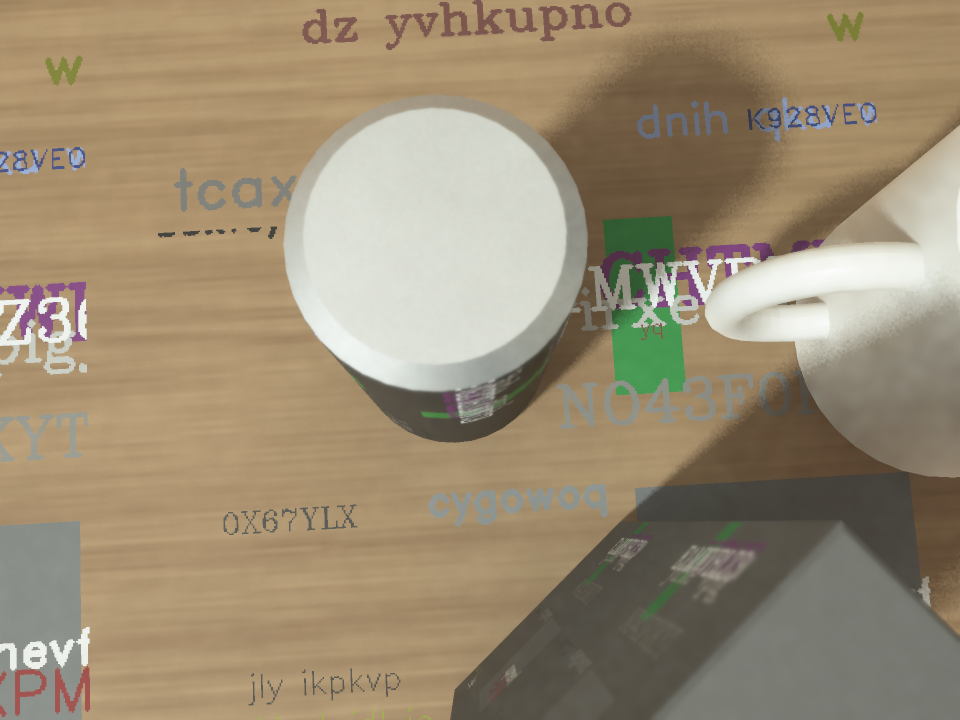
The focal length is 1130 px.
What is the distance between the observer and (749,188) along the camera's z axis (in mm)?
333

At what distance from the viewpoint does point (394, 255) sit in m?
0.192

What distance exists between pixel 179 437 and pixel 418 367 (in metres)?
0.153

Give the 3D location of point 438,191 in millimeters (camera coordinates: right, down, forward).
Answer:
(-7, -29, 194)

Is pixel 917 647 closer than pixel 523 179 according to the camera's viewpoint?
Yes

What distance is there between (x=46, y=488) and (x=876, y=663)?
0.259 metres

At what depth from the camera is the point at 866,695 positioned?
12.0 cm

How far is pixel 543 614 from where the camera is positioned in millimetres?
285

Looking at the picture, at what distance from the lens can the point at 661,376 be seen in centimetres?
32.5

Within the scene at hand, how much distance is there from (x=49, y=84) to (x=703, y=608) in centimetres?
27.4

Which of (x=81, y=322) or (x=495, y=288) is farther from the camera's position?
(x=81, y=322)

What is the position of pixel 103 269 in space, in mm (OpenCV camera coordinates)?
(-110, -26, 329)

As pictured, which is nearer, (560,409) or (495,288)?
(495,288)

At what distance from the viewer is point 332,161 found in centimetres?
19.5

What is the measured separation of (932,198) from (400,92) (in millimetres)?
164

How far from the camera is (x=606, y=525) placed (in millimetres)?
319

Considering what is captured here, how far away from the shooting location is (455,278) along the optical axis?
19.2 cm
